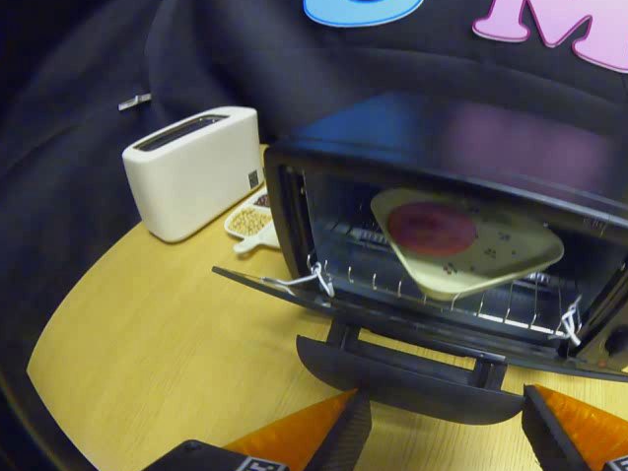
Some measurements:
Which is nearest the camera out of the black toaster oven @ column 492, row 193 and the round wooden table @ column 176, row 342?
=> The black toaster oven
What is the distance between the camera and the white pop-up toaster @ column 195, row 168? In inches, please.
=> Approximately 17.1 in
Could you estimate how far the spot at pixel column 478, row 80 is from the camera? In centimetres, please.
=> Approximately 55.7 cm
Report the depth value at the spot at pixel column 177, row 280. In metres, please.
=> Approximately 0.412 m
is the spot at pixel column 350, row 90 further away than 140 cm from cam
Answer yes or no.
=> No
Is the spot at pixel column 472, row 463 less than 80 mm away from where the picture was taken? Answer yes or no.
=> No
